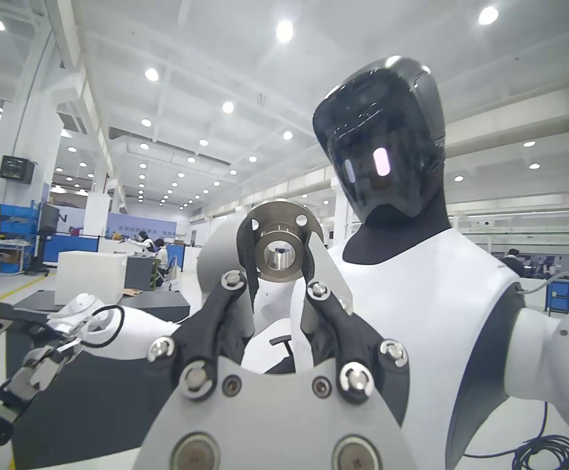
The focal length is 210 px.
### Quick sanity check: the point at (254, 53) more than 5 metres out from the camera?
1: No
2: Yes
1

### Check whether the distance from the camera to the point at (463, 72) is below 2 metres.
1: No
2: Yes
1

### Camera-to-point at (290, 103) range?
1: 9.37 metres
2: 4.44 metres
2

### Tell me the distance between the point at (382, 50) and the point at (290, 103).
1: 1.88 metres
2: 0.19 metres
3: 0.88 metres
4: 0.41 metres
1

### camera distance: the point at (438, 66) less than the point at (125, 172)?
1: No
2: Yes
2

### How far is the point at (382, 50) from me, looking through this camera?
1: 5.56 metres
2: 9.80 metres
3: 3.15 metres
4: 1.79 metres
3

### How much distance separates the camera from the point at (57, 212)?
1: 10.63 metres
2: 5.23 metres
2

